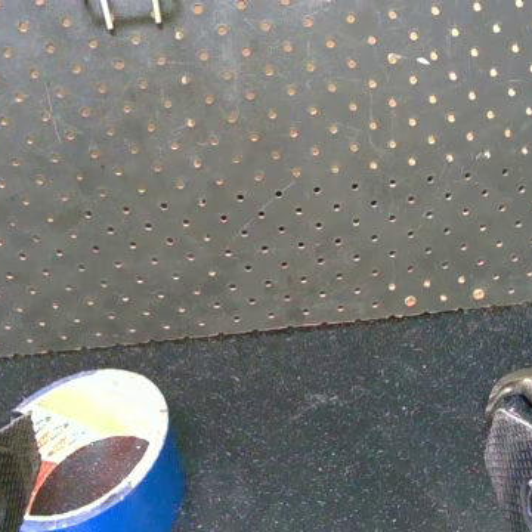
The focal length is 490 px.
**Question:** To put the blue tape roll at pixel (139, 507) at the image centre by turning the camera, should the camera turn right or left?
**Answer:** Left.

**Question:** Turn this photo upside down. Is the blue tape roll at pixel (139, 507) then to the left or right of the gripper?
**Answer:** Right.

